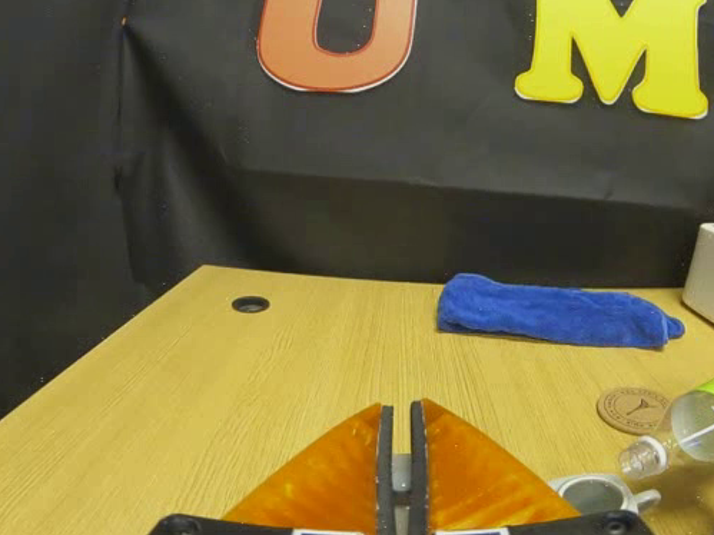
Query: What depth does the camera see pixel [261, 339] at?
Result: About 54 cm from the camera.
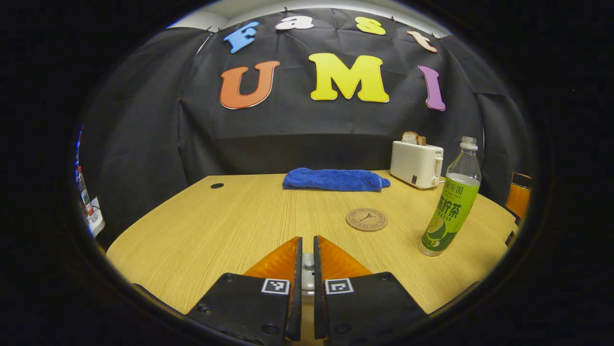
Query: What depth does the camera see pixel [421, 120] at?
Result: About 52 cm from the camera.
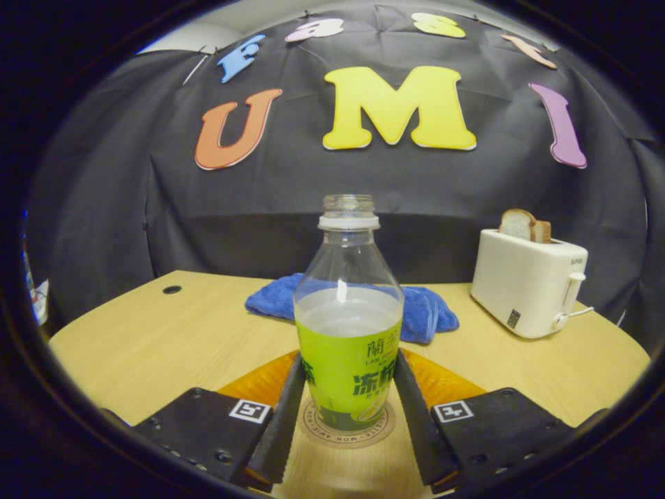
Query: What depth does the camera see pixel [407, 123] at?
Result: About 39 cm from the camera.
